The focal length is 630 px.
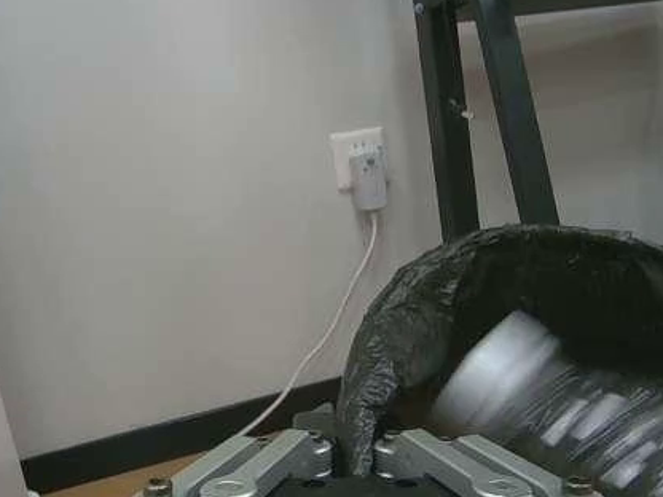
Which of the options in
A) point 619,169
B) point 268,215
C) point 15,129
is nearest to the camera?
point 15,129

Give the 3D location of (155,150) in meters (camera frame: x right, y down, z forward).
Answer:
(-0.244, -0.134, 0.866)

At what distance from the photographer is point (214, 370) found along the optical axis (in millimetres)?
921

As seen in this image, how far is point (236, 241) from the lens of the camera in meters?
0.91

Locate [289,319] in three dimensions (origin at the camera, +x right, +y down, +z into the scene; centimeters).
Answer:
(-6.5, 10.9, 94.9)

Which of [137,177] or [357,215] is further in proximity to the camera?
[357,215]

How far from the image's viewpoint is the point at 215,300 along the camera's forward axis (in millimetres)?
912

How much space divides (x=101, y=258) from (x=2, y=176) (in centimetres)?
16.3

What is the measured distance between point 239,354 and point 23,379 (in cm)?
30.1

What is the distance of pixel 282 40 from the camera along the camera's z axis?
2.967 ft

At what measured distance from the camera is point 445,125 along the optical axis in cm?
83.9

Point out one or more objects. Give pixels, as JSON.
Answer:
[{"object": "white cable", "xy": [327, 335]}]

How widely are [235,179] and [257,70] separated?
0.16 metres

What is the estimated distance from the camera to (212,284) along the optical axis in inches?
35.76

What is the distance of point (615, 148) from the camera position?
1100 mm

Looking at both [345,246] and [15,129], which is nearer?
[15,129]

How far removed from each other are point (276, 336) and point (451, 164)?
0.36 m

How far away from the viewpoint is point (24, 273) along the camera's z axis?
0.83 meters
